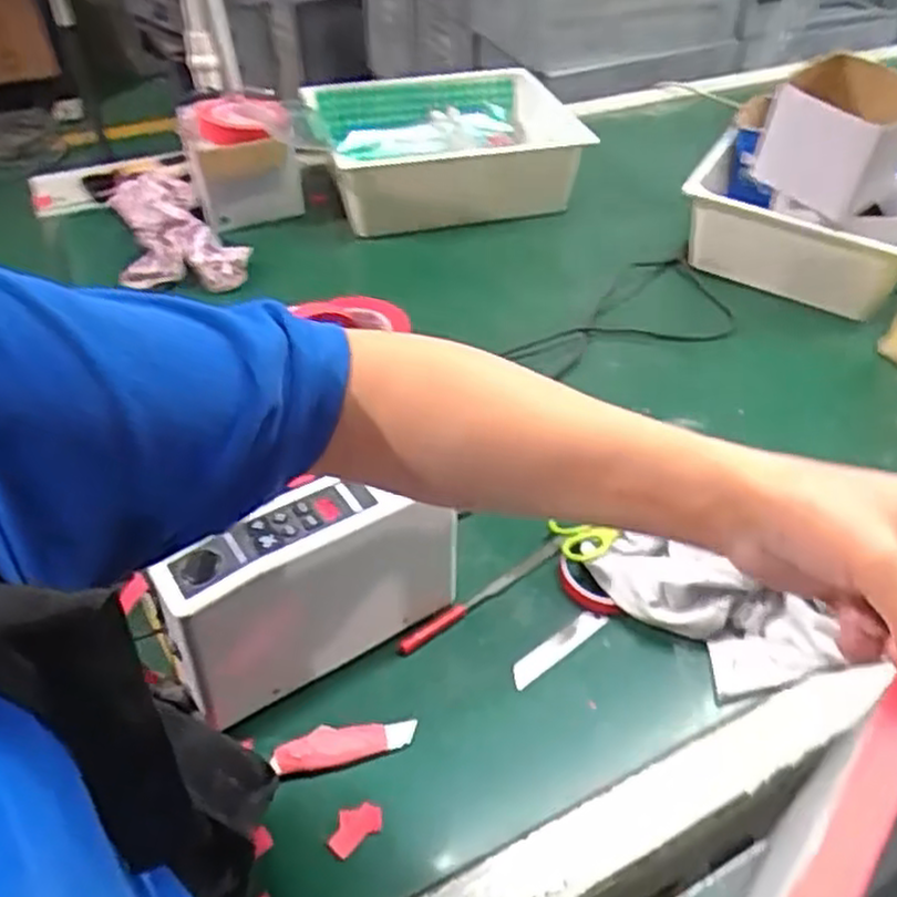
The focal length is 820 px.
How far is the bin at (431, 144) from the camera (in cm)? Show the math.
Edge pixels: (331, 170), (598, 138)
Real span ≈ 39.0 cm
Apparent span = √((598 − 331)² + (170 − 138)²) = 269 px
Depth = focal length × real span / apparent span = 820 × 39.0 / 269 = 118.9 cm
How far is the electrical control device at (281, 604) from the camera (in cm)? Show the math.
Edge pixels: (176, 668), (454, 512)
Real span ≈ 23.0 cm
Apparent span = √((454 − 176)² + (668 − 512)²) = 319 px
Depth = focal length × real span / apparent span = 820 × 23.0 / 319 = 59.1 cm
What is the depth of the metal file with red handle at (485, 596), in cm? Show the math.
Edge pixels: (397, 652), (559, 544)
Real span ≈ 16.3 cm
Apparent span = √((559 − 397)² + (652 − 544)²) = 195 px
Depth = focal length × real span / apparent span = 820 × 16.3 / 195 = 68.5 cm
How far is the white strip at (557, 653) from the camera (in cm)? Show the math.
Edge pixels: (514, 685), (604, 616)
Real span ≈ 9.0 cm
Apparent span = √((604 − 514)² + (685 − 616)²) = 113 px
Depth = focal length × real span / apparent span = 820 × 9.0 / 113 = 65.3 cm
